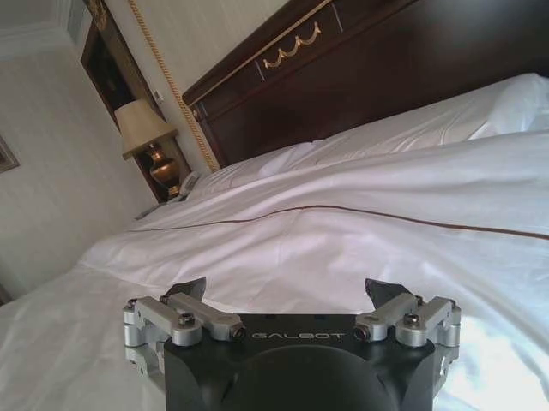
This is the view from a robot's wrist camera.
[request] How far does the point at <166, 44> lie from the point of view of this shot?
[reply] 206.6 centimeters.
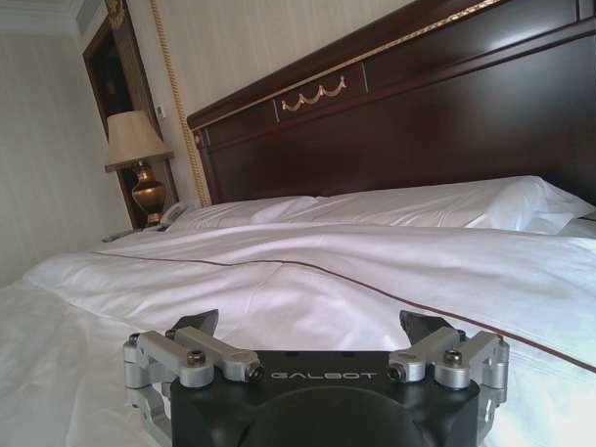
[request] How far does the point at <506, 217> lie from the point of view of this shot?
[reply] 71.9 centimeters.
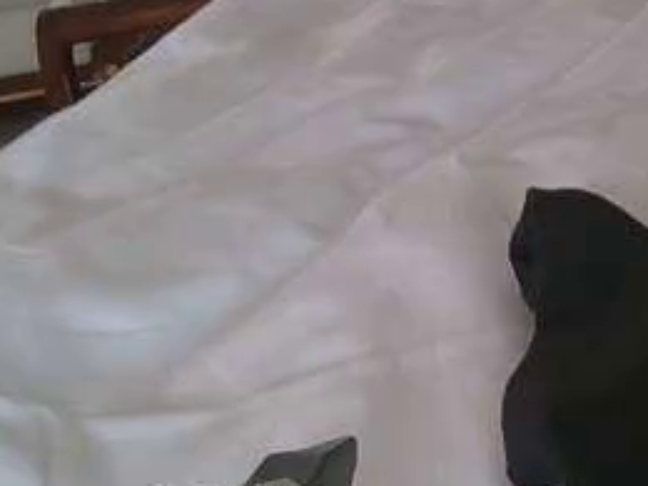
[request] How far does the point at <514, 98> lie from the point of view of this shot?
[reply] 56.3 centimeters.
